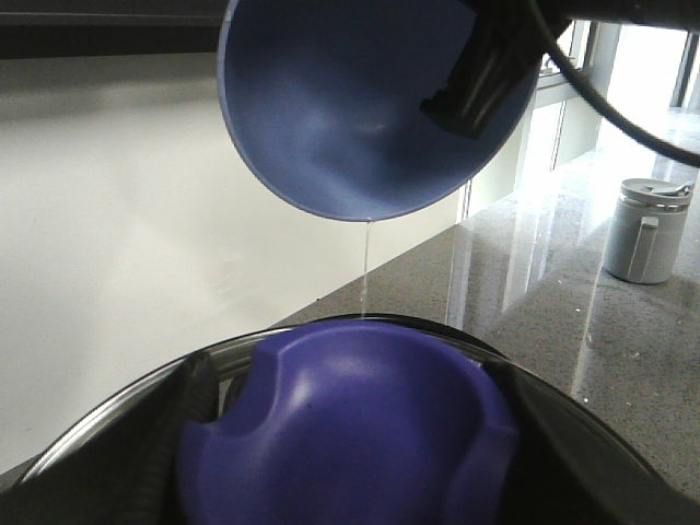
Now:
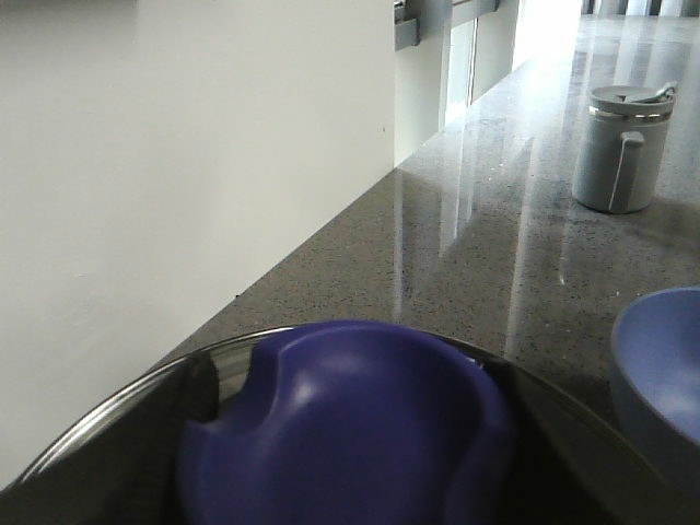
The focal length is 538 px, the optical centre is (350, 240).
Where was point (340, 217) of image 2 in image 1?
[404, 255]
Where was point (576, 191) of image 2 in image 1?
[605, 261]
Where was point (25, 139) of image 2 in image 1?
[216, 172]
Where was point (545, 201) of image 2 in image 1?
[577, 266]
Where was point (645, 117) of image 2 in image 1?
[665, 207]
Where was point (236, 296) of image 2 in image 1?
[317, 299]
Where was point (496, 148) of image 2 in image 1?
[548, 218]
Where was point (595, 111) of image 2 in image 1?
[624, 197]
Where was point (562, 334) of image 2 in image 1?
[559, 361]
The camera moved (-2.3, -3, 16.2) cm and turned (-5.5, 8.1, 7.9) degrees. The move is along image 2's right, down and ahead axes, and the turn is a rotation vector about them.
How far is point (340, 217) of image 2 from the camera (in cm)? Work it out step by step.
Match in image 1: (404, 255)
Lens distortion: small
Without the rotation = (404, 255) rotated by (5.5, -8.1, -7.9) degrees = (326, 201)
Disparity in y = 201 − 217 = -16 px
Pixels from centre = 201 − 240 = -39 px
Depth = (focal length × move down − pixels from centre × move ahead) / disparity = (538 × (-3) − (-39) × 16.2) / (-16) = (-1614 − (-631.8)) / (-16) = -982.2 / (-16) = 61.4 cm
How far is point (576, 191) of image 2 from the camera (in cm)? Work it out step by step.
Match in image 1: (605, 261)
Lens distortion: small
Without the rotation = (605, 261) rotated by (5.5, -8.1, -7.9) degrees = (515, 181)
Disparity in x = 515 − 576 = -61 px
Pixels from centre = 515 − 350 = 165 px
Depth = (focal length × move right − pixels from centre × move ahead) / disparity = (538 × (-2.3) − 165 × 16.2) / (-61) = (-1237.4 − 2673) / (-61) = -3910.4 / (-61) = 64.1 cm
